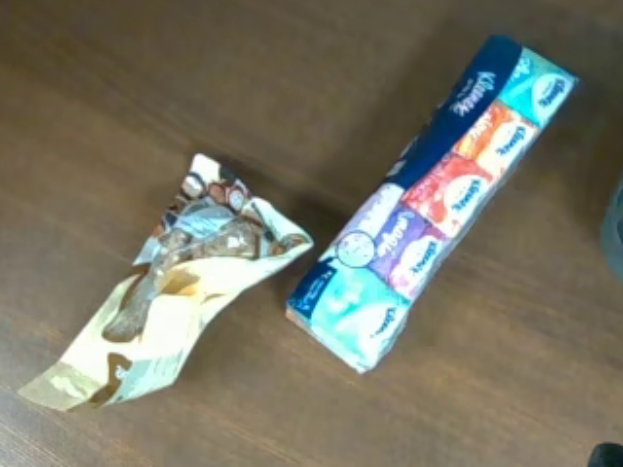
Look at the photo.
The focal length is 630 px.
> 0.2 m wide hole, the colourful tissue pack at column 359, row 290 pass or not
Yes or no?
yes
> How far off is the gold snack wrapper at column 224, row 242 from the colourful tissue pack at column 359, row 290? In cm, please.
9.7 cm
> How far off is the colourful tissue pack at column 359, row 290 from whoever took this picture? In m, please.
0.420 m
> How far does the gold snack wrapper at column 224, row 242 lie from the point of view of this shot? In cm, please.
43.7 cm
